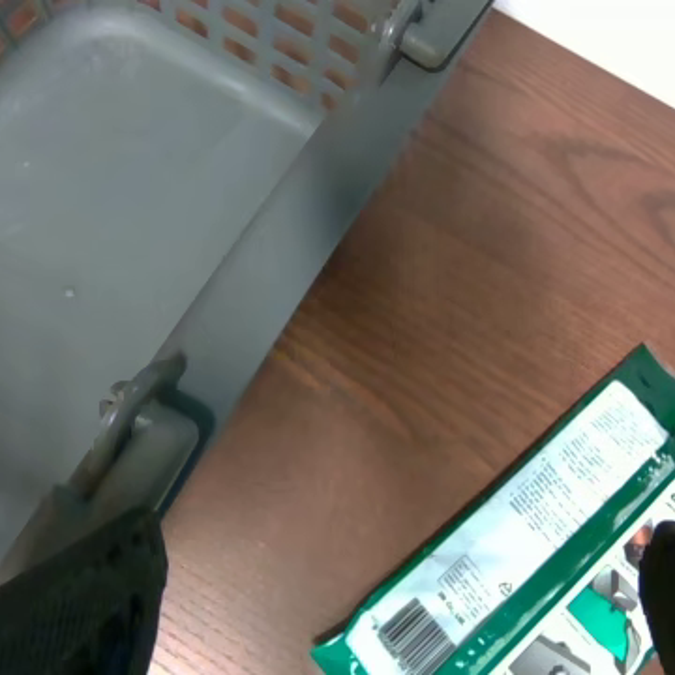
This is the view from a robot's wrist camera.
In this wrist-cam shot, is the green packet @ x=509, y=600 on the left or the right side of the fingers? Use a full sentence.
To grasp the green packet @ x=509, y=600, the jaws have to slide right.
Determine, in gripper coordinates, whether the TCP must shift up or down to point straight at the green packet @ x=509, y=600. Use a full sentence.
To aim directly at the green packet @ x=509, y=600, the end effector must shift, in its own frame, down.
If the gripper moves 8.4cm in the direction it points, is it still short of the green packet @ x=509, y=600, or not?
Yes
